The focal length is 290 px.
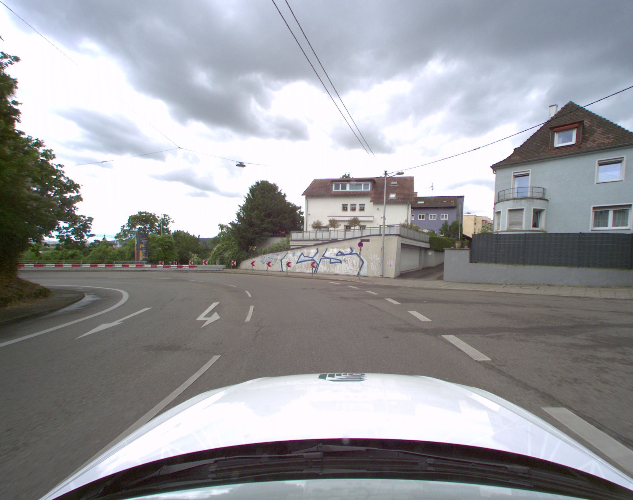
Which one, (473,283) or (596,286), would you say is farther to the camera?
(473,283)

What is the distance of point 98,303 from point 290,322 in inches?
441

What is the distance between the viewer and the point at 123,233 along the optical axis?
51509 millimetres

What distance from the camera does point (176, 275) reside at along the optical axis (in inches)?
1263

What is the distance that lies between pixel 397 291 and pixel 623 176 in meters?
16.4

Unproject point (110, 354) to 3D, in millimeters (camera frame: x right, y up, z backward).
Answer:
(-3701, -1873, -5411)

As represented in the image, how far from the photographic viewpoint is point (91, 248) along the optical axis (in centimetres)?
4977

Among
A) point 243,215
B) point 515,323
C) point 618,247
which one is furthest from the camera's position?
point 243,215

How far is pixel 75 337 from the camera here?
7069 mm

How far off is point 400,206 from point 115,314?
27217 millimetres

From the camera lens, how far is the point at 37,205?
13818mm

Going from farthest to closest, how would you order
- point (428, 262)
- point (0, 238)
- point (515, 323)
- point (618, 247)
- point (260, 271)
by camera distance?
point (260, 271)
point (428, 262)
point (0, 238)
point (618, 247)
point (515, 323)

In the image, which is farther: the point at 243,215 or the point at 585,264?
the point at 243,215

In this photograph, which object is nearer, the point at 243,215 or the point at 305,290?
the point at 305,290

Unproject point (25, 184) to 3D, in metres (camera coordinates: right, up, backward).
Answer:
(-11.83, 2.59, -12.85)

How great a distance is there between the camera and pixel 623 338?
16.2ft

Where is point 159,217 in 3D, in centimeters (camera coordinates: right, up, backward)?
(-2532, 512, -4924)

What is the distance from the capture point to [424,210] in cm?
5225

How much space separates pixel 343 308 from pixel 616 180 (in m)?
19.8

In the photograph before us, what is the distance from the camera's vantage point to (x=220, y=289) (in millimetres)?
18253

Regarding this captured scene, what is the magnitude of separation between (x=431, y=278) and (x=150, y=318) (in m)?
18.0

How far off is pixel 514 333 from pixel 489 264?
1326cm

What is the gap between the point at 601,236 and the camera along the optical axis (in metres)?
13.6
